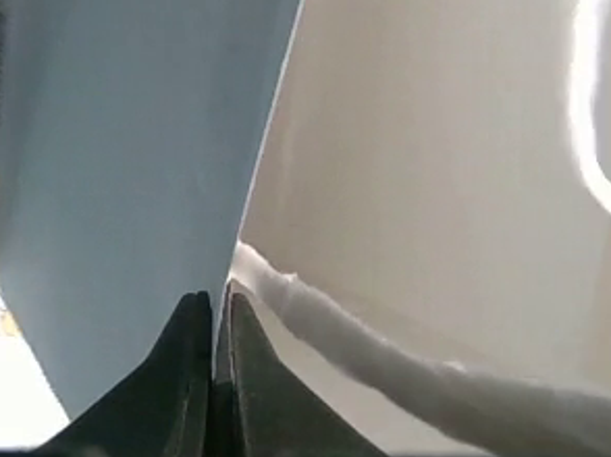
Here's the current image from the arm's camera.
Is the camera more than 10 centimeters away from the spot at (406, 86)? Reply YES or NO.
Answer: YES
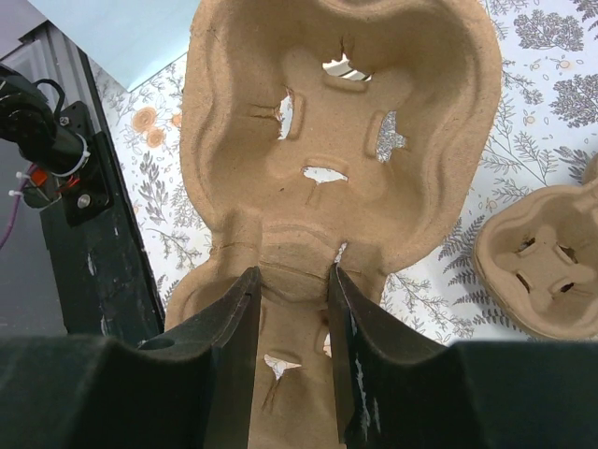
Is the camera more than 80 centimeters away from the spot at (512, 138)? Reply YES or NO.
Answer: NO
